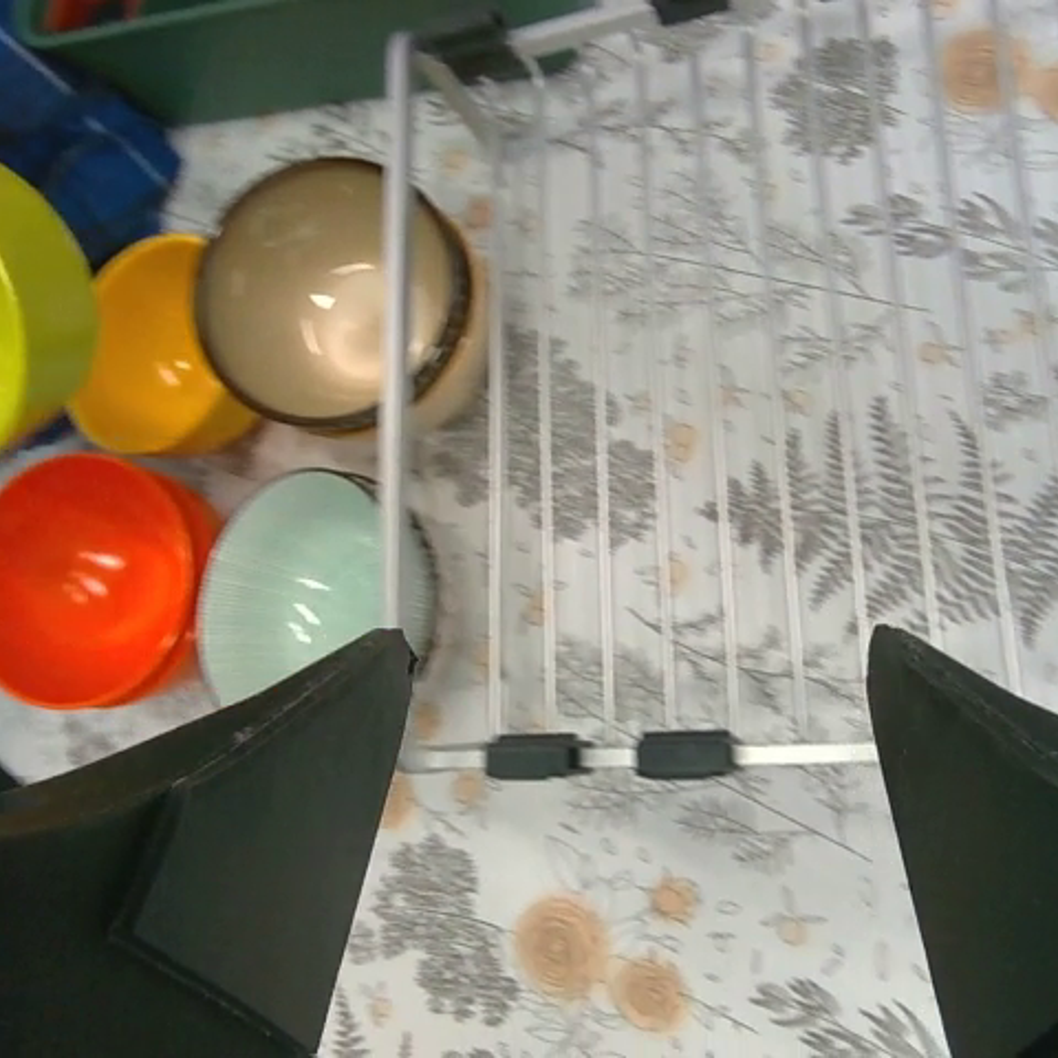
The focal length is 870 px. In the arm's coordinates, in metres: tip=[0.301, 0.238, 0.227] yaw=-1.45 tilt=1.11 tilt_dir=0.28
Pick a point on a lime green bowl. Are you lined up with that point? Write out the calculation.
Lime green bowl: at (18, 325)
Going straight down, the gripper lands at: (805, 695)
Error right in the image ≈ -0.217 m
Error up in the image ≈ 0.109 m
Image right, in the arm's axes = (cos(yaw), sin(yaw)) = (cos(-1.45), sin(-1.45)) = (0.121, -0.993)
Image up, in the arm's axes = (-sin(yaw), cos(yaw)) = (0.993, 0.121)
Move = error right × image right + error up × image up = -0.217 × (0.121, -0.993) + 0.109 × (0.993, 0.121) = (0.082, 0.229) m
Goal = tip + move = (0.301, 0.238) + (0.082, 0.229) = (0.383, 0.467) m
Distance to move = √(0.082² + 0.229²) = 0.243 m
Lined up (within 0.02 m)? 0.243 ≥ 0.02, so no
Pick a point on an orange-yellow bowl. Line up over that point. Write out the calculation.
Orange-yellow bowl: at (150, 397)
Going straight down, the gripper lands at: (805, 695)
Error right in the image ≈ -0.324 m
Error up in the image ≈ 0.150 m
Image right, in the arm's axes = (cos(yaw), sin(yaw)) = (cos(-1.45), sin(-1.45)) = (0.121, -0.993)
Image up, in the arm's axes = (-sin(yaw), cos(yaw)) = (0.993, 0.121)
Move = error right × image right + error up × image up = -0.324 × (0.121, -0.993) + 0.150 × (0.993, 0.121) = (0.110, 0.340) m
Goal = tip + move = (0.301, 0.238) + (0.110, 0.340) = (0.411, 0.578) m
Distance to move = √(0.110² + 0.340²) = 0.357 m
Already lined up (within 0.02 m)? 0.357 ≥ 0.02, so no
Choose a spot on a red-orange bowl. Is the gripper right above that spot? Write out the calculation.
Red-orange bowl: at (78, 583)
Going straight down, the gripper lands at: (805, 695)
Error right in the image ≈ -0.328 m
Error up in the image ≈ 0.050 m
Image right, in the arm's axes = (cos(yaw), sin(yaw)) = (cos(-1.45), sin(-1.45)) = (0.121, -0.993)
Image up, in the arm's axes = (-sin(yaw), cos(yaw)) = (0.993, 0.121)
Move = error right × image right + error up × image up = -0.328 × (0.121, -0.993) + 0.050 × (0.993, 0.121) = (0.010, 0.332) m
Goal = tip + move = (0.301, 0.238) + (0.010, 0.332) = (0.311, 0.570) m
Distance to move = √(0.010² + 0.332²) = 0.332 m
Lined up (within 0.02 m)? 0.332 ≥ 0.02, so no
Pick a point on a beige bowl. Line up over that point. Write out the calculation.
Beige bowl: at (294, 265)
Going straight down, the gripper lands at: (805, 695)
Error right in the image ≈ -0.207 m
Error up in the image ≈ 0.183 m
Image right, in the arm's axes = (cos(yaw), sin(yaw)) = (cos(-1.45), sin(-1.45)) = (0.121, -0.993)
Image up, in the arm's axes = (-sin(yaw), cos(yaw)) = (0.993, 0.121)
Move = error right × image right + error up × image up = -0.207 × (0.121, -0.993) + 0.183 × (0.993, 0.121) = (0.157, 0.228) m
Goal = tip + move = (0.301, 0.238) + (0.157, 0.228) = (0.458, 0.466) m
Distance to move = √(0.157² + 0.228²) = 0.277 m
Already lined up (within 0.02 m)? 0.277 ≥ 0.02, so no
